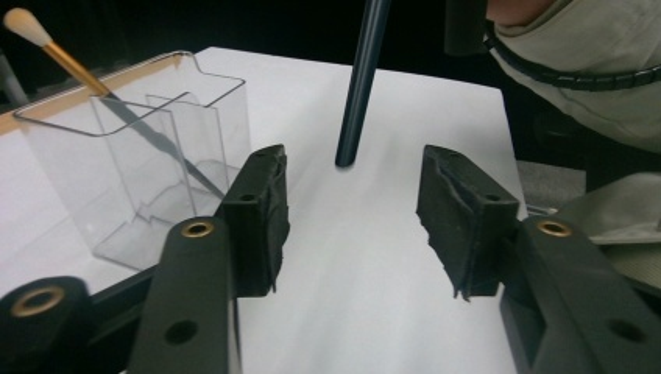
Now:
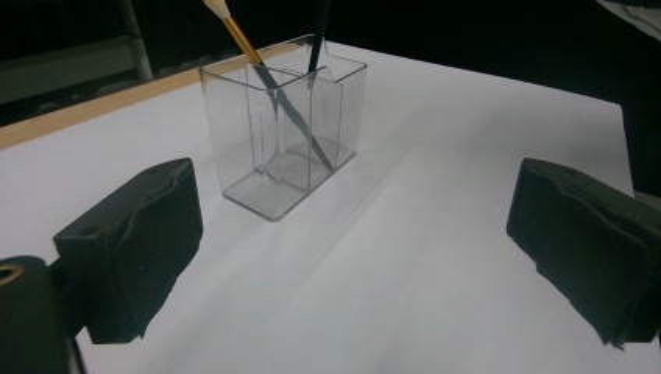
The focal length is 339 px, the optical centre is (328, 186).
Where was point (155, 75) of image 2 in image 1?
[30, 96]
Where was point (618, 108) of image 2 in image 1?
[498, 92]
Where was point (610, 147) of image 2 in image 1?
[495, 131]
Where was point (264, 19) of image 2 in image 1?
[152, 26]
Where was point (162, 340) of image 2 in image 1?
out of view
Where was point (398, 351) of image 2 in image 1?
out of view
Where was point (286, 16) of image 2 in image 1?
[176, 22]
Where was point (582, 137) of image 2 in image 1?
[471, 125]
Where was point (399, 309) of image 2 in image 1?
[309, 353]
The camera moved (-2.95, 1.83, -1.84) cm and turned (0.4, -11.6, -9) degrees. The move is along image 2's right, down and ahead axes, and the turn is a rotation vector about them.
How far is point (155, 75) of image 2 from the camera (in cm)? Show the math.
Match in image 1: (30, 96)
Lens distortion: small
Corrected for the turn = (30, 96) rotated by (-0.4, 11.6, 9) degrees = (149, 76)
Shift in x = 149 - 155 = -6 px, too small to triangulate
Depth ~ 174.1 cm
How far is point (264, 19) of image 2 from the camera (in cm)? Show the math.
Match in image 1: (152, 26)
Lens distortion: small
Corrected for the turn = (152, 26) rotated by (-0.4, 11.6, 9) degrees = (256, 22)
Shift in x = 256 - 264 = -8 px, too small to triangulate
Depth ~ 131.0 cm
